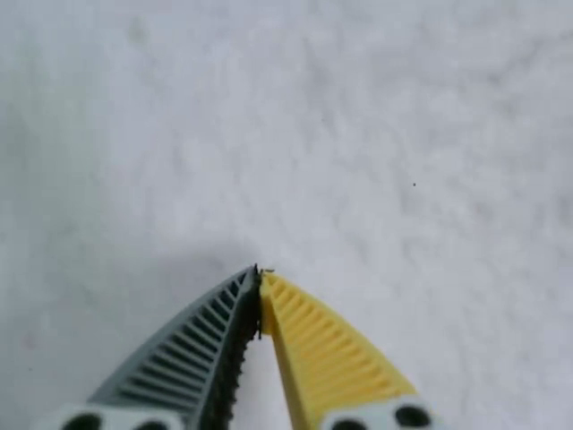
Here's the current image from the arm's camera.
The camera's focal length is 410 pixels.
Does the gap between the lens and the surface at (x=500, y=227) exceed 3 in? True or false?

true

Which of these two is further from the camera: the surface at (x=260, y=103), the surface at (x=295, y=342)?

surface at (x=260, y=103)

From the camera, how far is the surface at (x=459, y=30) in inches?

5.5

